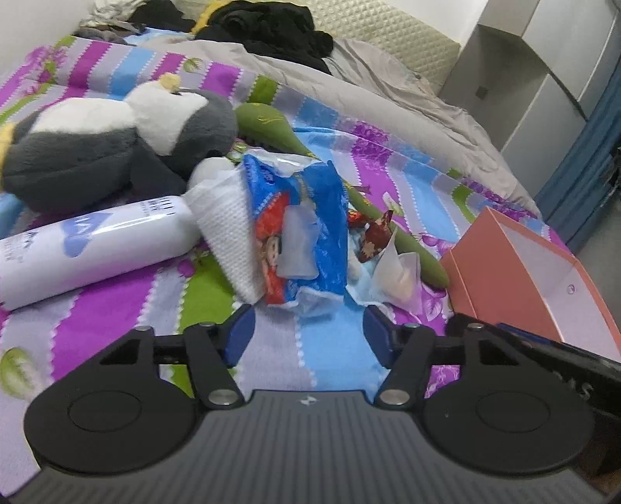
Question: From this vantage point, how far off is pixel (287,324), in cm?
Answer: It's 25.3 centimeters away.

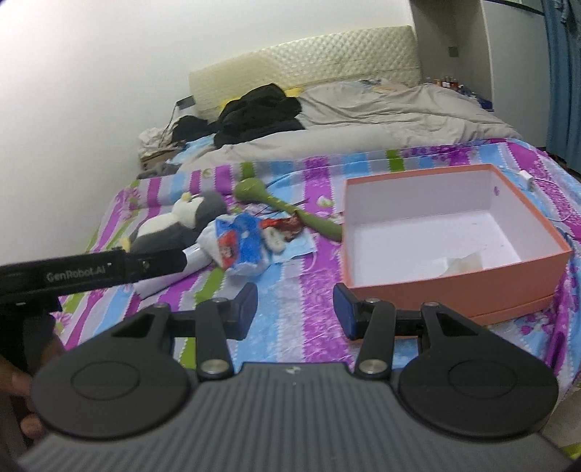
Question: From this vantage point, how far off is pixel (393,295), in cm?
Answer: It's 29.1 centimeters away.

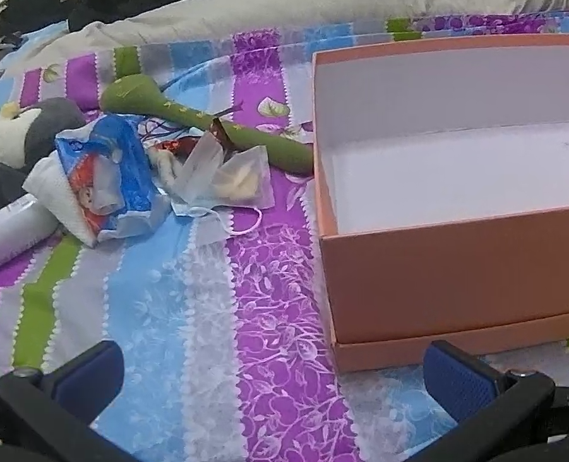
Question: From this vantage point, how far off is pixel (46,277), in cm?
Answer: It's 45.3 centimeters away.

